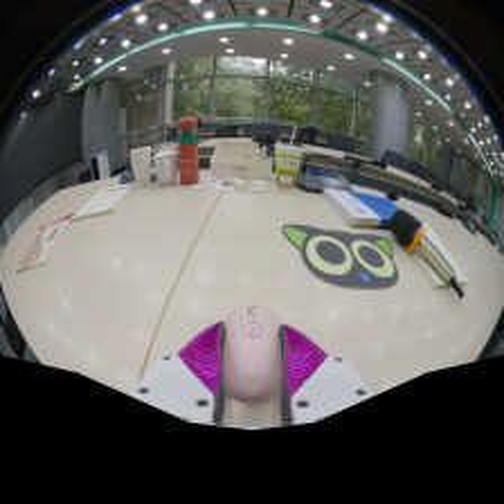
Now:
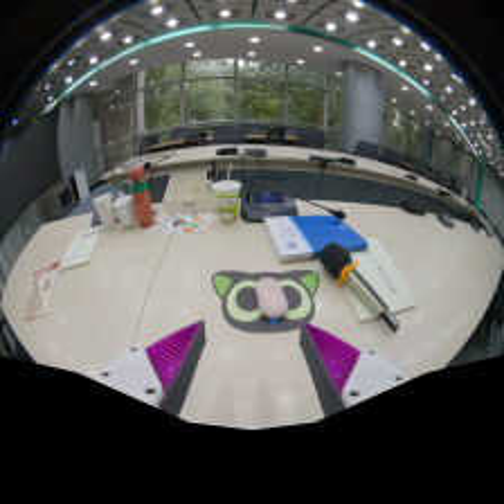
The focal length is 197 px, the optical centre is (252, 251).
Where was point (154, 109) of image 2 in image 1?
[180, 104]
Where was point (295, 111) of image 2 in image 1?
[321, 119]
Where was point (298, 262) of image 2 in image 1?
[367, 227]
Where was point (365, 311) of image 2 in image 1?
[437, 277]
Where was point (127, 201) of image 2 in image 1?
[170, 154]
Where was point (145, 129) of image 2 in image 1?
[172, 120]
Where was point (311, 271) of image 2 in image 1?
[382, 237]
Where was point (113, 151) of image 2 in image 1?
[138, 140]
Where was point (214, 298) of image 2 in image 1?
[290, 248]
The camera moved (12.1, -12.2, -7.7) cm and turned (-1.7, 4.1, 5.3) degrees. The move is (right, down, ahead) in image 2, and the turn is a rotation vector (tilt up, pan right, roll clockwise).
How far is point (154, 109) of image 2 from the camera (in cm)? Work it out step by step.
In image 1: (180, 104)
Lens distortion: too large to triangulate
Estimated depth ≈ 354.1 cm
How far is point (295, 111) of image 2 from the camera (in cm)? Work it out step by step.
In image 1: (321, 119)
Lens distortion: too large to triangulate
Estimated depth ≈ 418.0 cm
